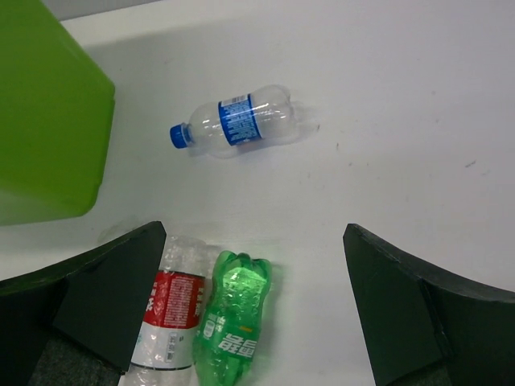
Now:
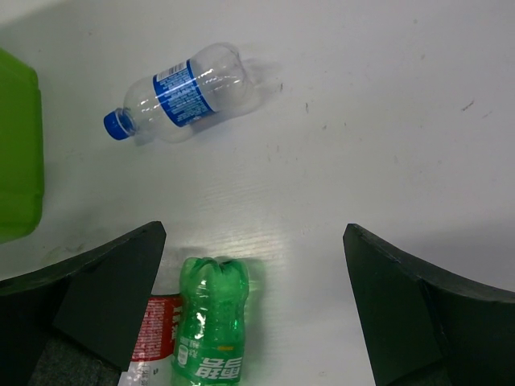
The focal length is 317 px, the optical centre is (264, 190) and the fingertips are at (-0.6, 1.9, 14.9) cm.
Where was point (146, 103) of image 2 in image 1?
[208, 122]
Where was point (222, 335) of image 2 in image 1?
[244, 317]
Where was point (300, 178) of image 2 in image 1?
[324, 201]
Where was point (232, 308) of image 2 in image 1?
[255, 296]
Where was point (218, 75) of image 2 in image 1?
[271, 109]
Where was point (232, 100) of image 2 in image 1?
[277, 131]
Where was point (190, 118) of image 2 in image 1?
[241, 140]
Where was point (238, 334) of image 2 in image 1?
[257, 321]
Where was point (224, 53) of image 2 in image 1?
[277, 93]
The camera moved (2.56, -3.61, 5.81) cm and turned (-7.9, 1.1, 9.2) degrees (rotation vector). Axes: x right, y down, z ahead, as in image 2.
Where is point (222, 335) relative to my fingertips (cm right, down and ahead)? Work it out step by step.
In image 1: (244, 317)
Lens distortion: small
Corrected for the turn = (244, 317) rotated by (7.9, -1.1, -9.2) degrees = (255, 271)
Parallax in y = 271 - 335 = -64 px
Pixels from centre = 271 - 190 = 81 px
Depth = (focal length · move down - pixels from centre · move ahead) / parallax = (317 · (-3.61) - 81 · 5.81) / (-64) = (-1144.37 - 470.61) / (-64) = -1614.98 / (-64) = 25.2 cm
Right of the camera = (x - centre x) · depth / focal length = (222 - 264) · 25.2 / 317 = -3.3 cm
Down from the camera = (y - centre y) · depth / focal length = (335 - 190) · 25.2 / 317 = 11.5 cm
From the fingertips = (right, down, depth) - fingertips = (-3.3, 11.5, 25.2) - (-0.6, 1.9, 14.9) = (-2.7, 9.6, 10.3) cm
If I closed now, would that point be between the fingertips? no
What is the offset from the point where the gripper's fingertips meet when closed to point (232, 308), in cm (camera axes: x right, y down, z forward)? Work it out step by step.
In image 1: (255, 296)
Lens distortion: small
Corrected for the turn = (255, 296) rotated by (7.9, -1.1, -9.2) degrees = (262, 250)
Parallax in y = 250 - 308 = -58 px
Pixels from centre = 250 - 190 = 60 px
Depth = (focal length · move down - pixels from centre · move ahead) / parallax = (317 · (-3.61) - 60 · 5.81) / (-58) = (-1144.37 - 348.6) / (-58) = -1492.97 / (-58) = 25.7 cm
Right of the camera = (x - centre x) · depth / focal length = (232 - 264) · 25.7 / 317 = -2.6 cm
Down from the camera = (y - centre y) · depth / focal length = (308 - 190) · 25.7 / 317 = 9.6 cm
From the fingertips = (right, down, depth) - fingertips = (-2.6, 9.6, 25.7) - (-0.6, 1.9, 14.9) = (-2.0, 7.7, 10.8) cm
If I closed now, would that point be between the fingertips? no
